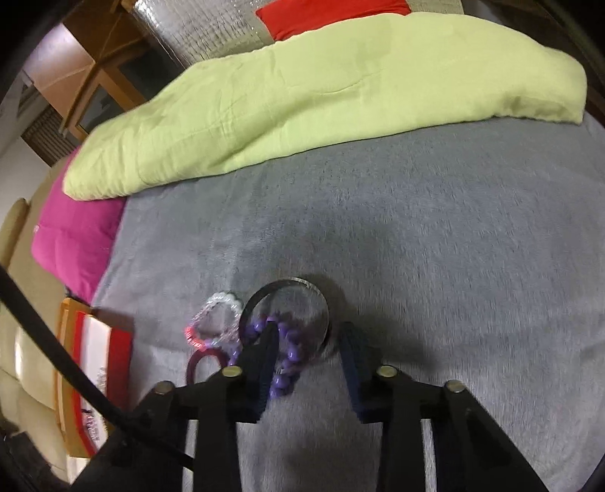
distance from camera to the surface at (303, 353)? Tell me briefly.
That's 127 millimeters.
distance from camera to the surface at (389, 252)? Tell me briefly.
That's 136 millimeters.
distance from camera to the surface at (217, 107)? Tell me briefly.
That's 191 millimeters.
